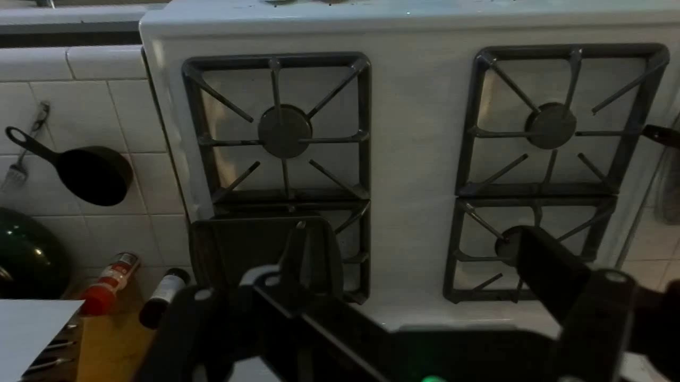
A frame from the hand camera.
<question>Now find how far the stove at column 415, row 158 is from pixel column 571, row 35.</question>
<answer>26.7 centimeters</answer>
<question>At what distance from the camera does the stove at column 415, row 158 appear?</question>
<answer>62.5 centimeters</answer>
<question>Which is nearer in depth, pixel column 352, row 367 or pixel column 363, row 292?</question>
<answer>Pixel column 352, row 367</answer>
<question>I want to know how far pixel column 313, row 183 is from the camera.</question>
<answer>64.7 centimeters</answer>
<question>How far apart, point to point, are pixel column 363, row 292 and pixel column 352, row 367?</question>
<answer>70.5 centimeters</answer>
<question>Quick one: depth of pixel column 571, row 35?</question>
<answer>52.2 centimeters</answer>
